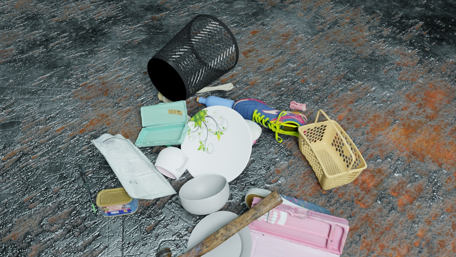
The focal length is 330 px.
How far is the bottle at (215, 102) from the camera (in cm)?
112.1
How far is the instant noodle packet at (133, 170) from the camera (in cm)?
93.5
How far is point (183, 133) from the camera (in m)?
1.00
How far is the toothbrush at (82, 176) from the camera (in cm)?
92.8
